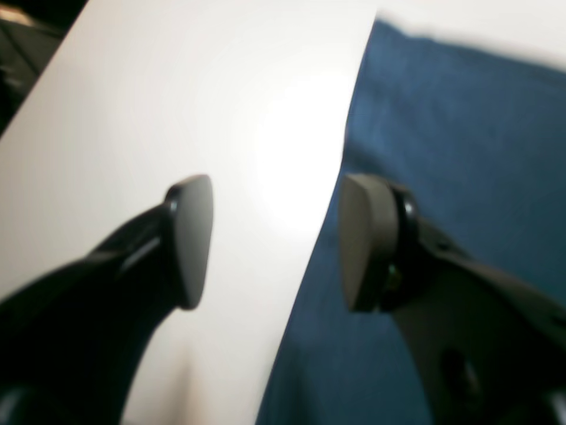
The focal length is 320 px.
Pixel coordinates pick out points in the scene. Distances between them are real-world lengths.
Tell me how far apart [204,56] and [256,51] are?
0.05m

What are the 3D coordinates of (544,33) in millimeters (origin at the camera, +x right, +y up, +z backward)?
(219, 150, -269)

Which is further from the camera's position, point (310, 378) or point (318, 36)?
point (318, 36)

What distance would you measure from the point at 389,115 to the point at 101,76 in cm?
26.2

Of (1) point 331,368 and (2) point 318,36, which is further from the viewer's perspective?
(2) point 318,36

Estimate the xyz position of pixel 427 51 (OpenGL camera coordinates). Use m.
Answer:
(0.122, 0.136, -0.272)

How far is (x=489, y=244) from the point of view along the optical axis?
218 millimetres

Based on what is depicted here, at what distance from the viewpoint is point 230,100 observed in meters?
0.28

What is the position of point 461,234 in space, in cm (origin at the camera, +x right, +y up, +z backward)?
(12.3, -1.5, -22.1)

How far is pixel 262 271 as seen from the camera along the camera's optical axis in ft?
0.78

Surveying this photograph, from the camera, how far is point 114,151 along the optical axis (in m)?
0.27

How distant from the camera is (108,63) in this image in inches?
11.80

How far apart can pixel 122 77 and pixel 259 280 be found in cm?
22.6

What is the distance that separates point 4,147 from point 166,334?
0.23 m

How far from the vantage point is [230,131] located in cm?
27.0

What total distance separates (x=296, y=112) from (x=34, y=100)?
9.80 inches

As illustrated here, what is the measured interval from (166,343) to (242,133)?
17.2cm

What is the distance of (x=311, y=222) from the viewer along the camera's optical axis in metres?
0.24

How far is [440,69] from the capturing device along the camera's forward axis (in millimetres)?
265

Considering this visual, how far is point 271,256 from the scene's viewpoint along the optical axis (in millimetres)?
239
